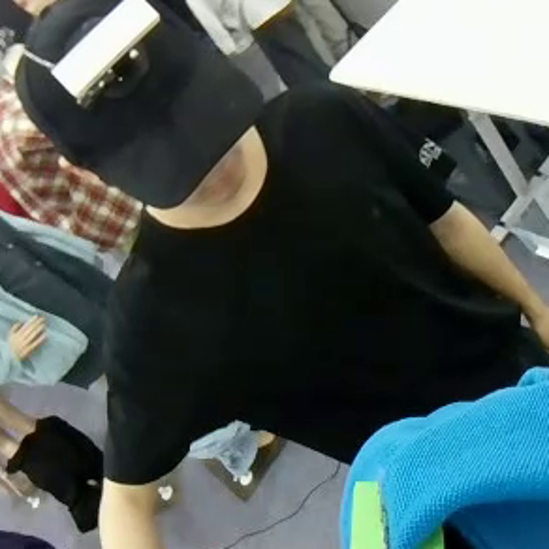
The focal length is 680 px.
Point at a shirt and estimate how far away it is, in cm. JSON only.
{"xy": [318, 320], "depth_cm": 77.2}
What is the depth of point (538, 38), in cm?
138.9
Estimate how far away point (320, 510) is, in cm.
216.0
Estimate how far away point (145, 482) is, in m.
0.768
